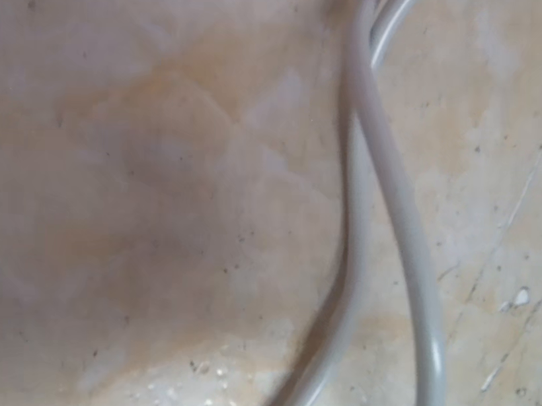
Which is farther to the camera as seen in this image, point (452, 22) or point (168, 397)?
point (452, 22)

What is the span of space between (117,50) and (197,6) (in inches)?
1.13

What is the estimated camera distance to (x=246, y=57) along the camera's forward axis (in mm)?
147

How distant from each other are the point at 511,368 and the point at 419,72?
114 mm

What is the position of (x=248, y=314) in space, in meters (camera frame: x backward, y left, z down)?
(-0.150, 0.008, 0.035)

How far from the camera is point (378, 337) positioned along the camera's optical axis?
0.17 m

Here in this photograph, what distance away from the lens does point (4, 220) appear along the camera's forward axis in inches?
4.99

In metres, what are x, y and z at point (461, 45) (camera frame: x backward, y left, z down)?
(-0.170, -0.070, -0.055)

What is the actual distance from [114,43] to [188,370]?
0.10 metres

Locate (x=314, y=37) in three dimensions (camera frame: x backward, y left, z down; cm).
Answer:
(-15.4, -1.5, -5.3)

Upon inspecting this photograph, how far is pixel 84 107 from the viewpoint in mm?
132

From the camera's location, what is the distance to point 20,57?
0.13 meters

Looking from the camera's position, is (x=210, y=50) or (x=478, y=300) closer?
(x=210, y=50)

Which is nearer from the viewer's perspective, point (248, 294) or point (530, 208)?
point (248, 294)

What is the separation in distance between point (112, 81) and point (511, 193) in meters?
0.15

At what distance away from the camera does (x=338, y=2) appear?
156 millimetres

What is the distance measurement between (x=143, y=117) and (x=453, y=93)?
113 mm

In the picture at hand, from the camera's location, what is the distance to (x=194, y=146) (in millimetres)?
143

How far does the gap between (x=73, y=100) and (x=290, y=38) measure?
73 millimetres

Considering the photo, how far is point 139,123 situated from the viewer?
0.14 metres

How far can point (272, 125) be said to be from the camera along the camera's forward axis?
150 millimetres
